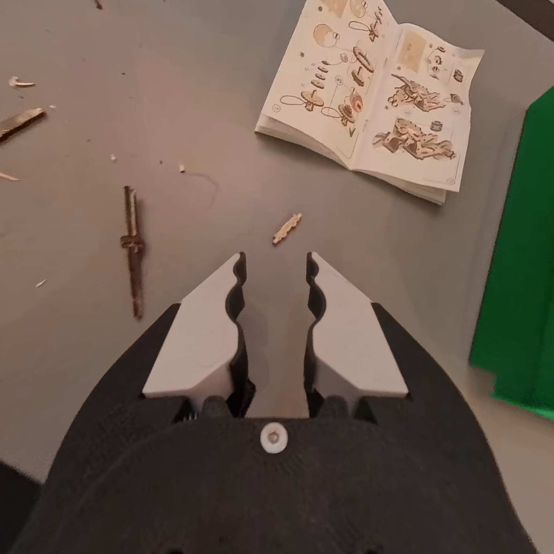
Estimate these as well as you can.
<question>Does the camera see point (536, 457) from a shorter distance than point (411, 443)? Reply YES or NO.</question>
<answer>NO</answer>
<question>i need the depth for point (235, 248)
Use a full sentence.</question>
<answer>From the look of it, point (235, 248) is 18.2 cm from the camera.</answer>
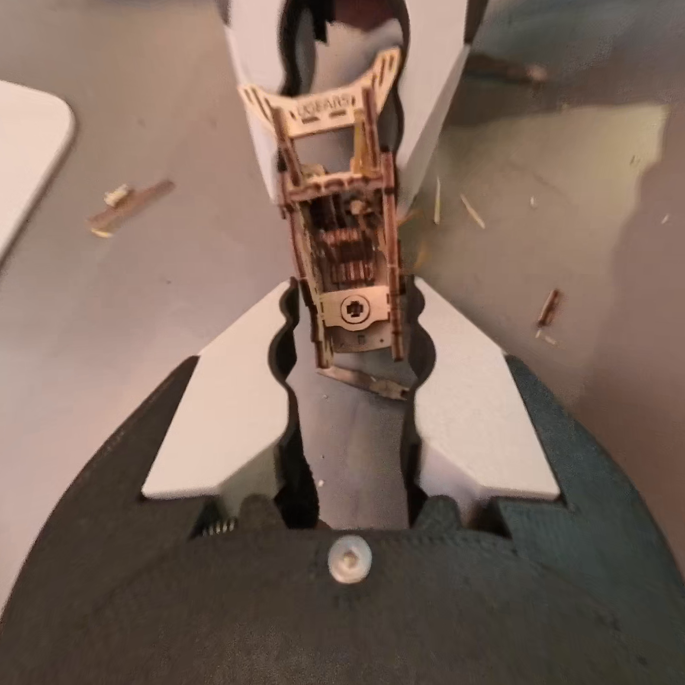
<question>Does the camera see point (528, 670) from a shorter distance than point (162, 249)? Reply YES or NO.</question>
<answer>YES</answer>
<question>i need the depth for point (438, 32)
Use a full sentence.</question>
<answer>From the look of it, point (438, 32) is 10.7 cm from the camera.</answer>
